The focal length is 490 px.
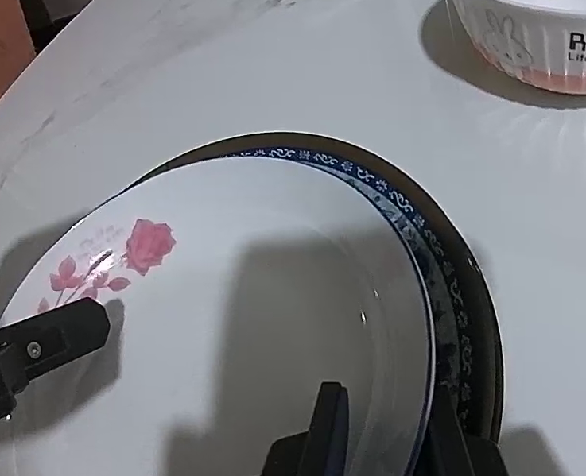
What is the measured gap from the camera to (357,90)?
0.240 metres

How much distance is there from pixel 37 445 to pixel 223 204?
123 mm

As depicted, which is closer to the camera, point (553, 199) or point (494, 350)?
point (494, 350)

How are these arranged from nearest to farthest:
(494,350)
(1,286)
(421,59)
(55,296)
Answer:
(494,350)
(55,296)
(421,59)
(1,286)

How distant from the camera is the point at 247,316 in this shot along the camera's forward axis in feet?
0.580

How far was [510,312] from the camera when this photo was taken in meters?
0.151

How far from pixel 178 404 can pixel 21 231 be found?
0.216m

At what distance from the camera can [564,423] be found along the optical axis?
0.124 meters

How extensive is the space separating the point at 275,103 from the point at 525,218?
150mm

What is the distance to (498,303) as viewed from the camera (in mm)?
154

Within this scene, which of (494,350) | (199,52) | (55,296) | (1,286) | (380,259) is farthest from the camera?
(199,52)

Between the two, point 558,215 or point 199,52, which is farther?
point 199,52

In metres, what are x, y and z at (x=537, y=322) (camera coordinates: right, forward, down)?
(0.080, 0.145, 0.028)

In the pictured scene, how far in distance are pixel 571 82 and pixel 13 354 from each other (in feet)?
0.695

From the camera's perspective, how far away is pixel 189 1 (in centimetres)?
40.3

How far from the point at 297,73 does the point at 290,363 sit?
0.173 m

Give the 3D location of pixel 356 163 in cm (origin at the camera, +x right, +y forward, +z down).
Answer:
(2.1, 16.2, -2.5)

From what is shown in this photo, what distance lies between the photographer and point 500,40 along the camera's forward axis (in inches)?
6.47

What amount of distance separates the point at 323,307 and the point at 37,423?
12.7cm

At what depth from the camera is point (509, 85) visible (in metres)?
0.205

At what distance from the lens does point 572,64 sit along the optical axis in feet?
0.493

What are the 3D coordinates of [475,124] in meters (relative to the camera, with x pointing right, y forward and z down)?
(0.078, 0.200, -0.051)

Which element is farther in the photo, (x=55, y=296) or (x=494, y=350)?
(x=55, y=296)
